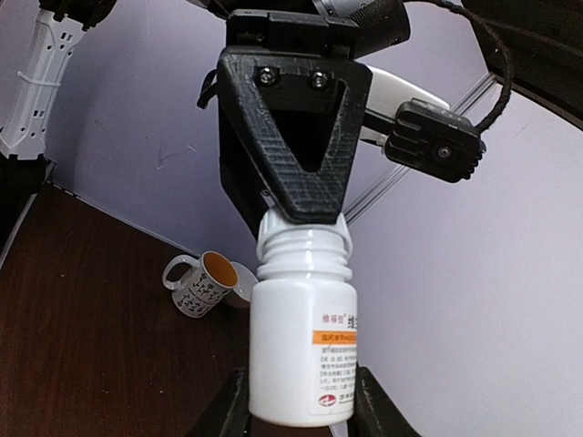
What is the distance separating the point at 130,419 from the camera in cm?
32.5

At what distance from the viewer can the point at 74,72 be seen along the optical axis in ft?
1.454

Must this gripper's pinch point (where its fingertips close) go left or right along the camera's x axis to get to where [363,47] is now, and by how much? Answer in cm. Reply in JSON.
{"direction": "right", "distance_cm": 4.5}

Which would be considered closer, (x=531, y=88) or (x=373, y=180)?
(x=373, y=180)

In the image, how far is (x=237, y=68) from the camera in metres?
0.108

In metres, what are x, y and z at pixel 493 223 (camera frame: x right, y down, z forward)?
(0.463, 0.017, 0.625)

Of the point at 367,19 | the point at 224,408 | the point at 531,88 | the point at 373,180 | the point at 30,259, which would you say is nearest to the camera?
the point at 224,408

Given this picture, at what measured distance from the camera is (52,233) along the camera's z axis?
431mm

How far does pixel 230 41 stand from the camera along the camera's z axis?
12.4 cm

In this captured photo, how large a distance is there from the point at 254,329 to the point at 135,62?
594 millimetres

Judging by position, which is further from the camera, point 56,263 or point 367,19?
point 56,263

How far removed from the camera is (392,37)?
188 millimetres

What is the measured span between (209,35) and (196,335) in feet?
1.906

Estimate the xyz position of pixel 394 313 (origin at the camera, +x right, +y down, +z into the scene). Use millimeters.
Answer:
(238, 235, 696)

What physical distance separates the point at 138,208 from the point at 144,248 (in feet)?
0.399

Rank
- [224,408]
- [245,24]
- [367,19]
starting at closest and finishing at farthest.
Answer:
[224,408]
[245,24]
[367,19]

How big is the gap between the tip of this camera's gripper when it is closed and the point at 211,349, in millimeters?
534

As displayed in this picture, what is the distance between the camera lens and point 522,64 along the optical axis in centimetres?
212.7

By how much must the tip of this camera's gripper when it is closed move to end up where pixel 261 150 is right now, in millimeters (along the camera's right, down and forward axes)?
(-12, -75, 2)

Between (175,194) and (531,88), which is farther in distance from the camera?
(531,88)

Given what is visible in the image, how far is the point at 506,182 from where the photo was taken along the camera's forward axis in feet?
2.086

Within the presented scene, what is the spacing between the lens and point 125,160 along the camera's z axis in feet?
1.963

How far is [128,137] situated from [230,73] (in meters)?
0.579

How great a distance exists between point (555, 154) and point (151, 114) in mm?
932

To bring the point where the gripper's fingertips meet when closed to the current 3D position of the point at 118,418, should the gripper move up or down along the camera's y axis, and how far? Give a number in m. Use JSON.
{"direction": "down", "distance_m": 0.223}

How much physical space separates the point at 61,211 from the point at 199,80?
37.5 cm

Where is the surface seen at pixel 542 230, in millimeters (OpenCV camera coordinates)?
(544, 32, 532)
